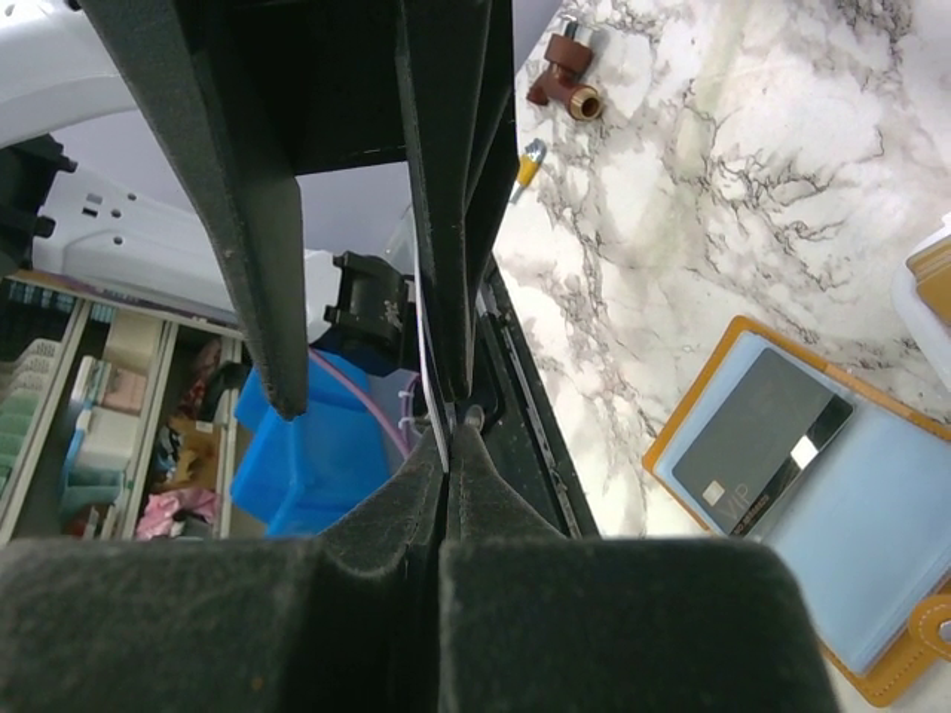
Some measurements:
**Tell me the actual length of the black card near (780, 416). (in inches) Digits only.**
3.3

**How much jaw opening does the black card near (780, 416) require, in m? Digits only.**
0.051

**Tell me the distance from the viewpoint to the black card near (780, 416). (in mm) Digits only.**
278

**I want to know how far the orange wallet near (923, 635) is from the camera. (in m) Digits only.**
0.193

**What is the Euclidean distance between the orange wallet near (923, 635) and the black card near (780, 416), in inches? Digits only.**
4.2

